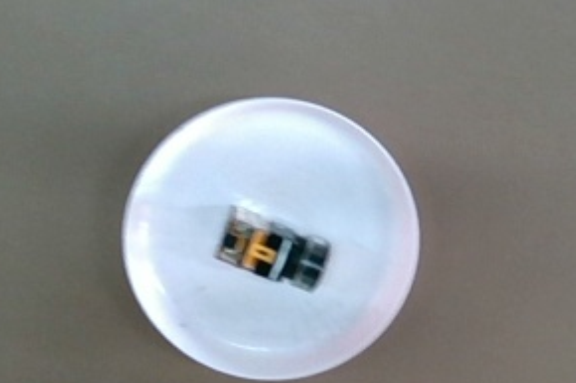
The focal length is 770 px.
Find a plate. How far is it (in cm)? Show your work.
Position in the image: (271, 221)
Endpoints: (168, 136), (372, 340)
Apparent span = √((372 - 168)² + (340 - 136)²) = 288 px
Actual span ≈ 18.7 cm
Depth = focal length × actual span / apparent span = 770 × 18.7 / 288 = 50.0 cm
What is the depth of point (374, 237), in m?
0.506
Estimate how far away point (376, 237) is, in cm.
50.6
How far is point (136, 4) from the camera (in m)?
0.457
